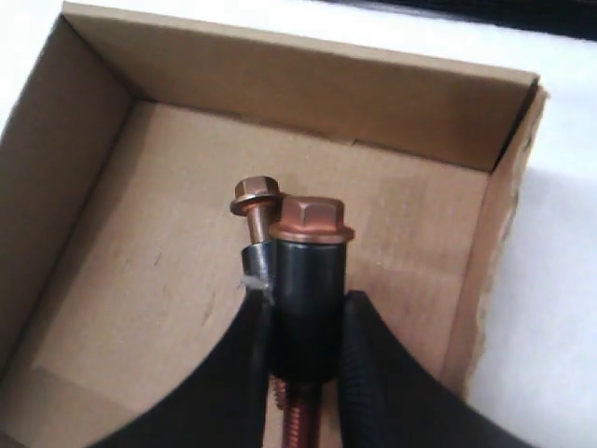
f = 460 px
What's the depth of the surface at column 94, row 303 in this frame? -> 161mm
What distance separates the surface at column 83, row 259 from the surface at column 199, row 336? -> 54mm
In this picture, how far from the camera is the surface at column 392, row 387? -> 73mm
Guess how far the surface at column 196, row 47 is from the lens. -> 141mm
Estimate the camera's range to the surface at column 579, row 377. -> 131mm
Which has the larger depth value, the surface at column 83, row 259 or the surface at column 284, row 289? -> the surface at column 83, row 259
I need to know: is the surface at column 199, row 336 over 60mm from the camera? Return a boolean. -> true
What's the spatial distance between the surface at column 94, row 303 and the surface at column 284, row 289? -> 89mm
